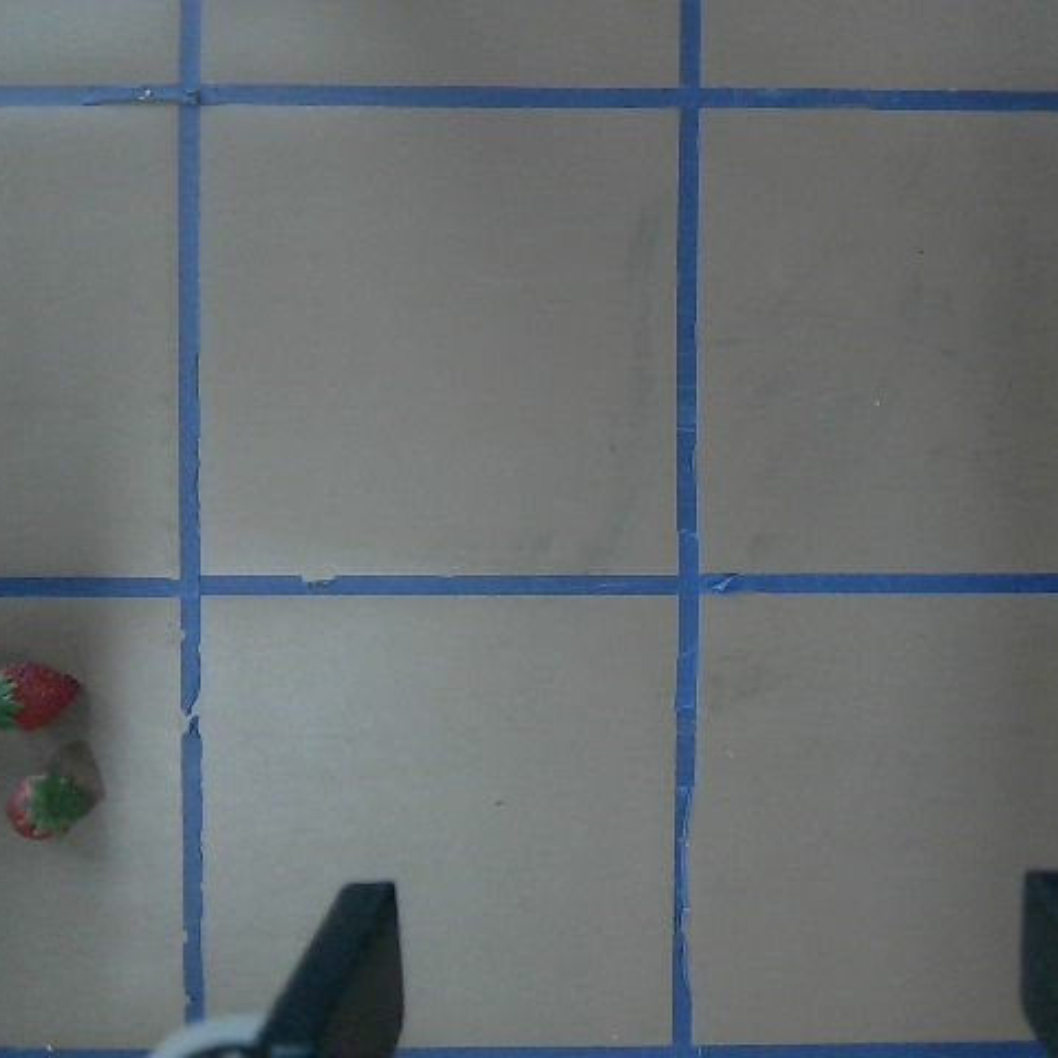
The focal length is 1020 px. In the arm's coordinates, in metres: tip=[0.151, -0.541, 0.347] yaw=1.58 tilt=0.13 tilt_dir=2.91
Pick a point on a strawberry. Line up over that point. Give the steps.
Strawberry: pixel (23, 695)
Where the gripper would land: (638, 668)
Gap right in the image: about -0.288 m
Gap up in the image: about -0.003 m
Image right, in the arm's axes = (cos(yaw), sin(yaw)) = (cos(1.58), sin(1.58)) = (-0.009, 1.000)
Image up, in the arm's axes = (-sin(yaw), cos(yaw)) = (-1.000, -0.009)
Move = gap right * image right + gap up * image up = -0.288 * (-0.009, 1.000) + (-0.003) * (-1.000, -0.009) = (0.006, -0.288) m
Target = tip + move = (0.151, -0.541) + (0.006, -0.288) = (0.157, -0.829) m
Distance to move = sqrt(0.006^2 + (-0.288)^2) = 0.288 m
Lined up before moving (within 0.02 m)? 0.288 >= 0.02, so no
